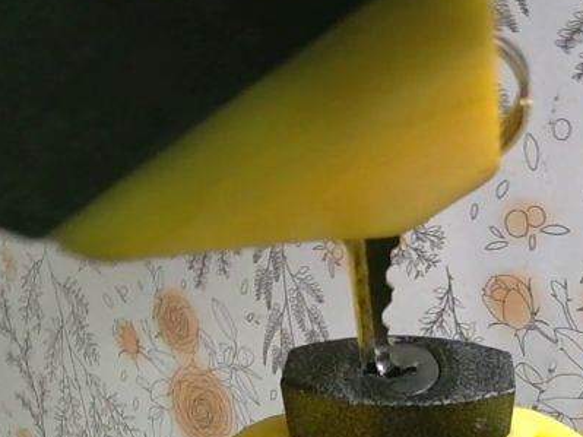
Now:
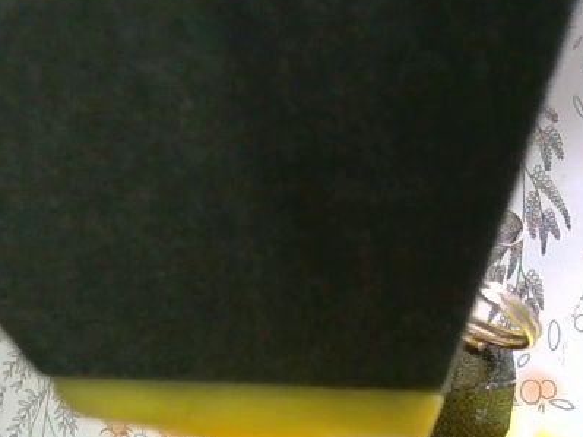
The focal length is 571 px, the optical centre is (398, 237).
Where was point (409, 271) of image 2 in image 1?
out of view
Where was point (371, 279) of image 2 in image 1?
out of view
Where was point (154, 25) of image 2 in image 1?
out of view
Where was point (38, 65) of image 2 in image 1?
out of view
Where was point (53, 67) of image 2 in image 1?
out of view
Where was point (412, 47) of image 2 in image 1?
out of view
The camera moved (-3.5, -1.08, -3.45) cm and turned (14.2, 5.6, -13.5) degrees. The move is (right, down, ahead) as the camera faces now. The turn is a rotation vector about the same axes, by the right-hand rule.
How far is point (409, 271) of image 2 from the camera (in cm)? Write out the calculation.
In image 1: out of view, so can't triangulate
Depth: about 3.7 cm
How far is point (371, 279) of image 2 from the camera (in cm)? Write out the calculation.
In image 1: out of view, so can't triangulate
Depth: about 3.8 cm
